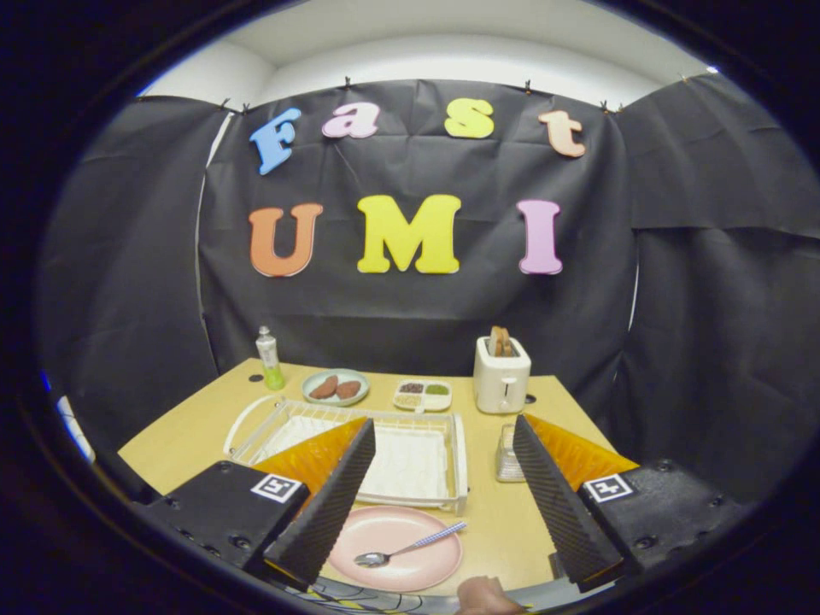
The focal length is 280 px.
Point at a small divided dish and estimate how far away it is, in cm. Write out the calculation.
Position in the image: (423, 395)
Edges: (394, 393), (451, 398)
Size in pixels = √((451 − 394)² + (398 − 393)²) = 57 px
Real size ≈ 15.7 cm
Distance from the camera = focal length × real size ÷ size in pixels = 280 × 15.7 ÷ 57 = 77.1 cm
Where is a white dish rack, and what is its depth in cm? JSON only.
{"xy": [415, 477], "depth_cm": 41.0}
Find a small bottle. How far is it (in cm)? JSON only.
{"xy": [266, 342], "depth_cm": 64.0}
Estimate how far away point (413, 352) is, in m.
0.96
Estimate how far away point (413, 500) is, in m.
0.32
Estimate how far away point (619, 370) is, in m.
0.99
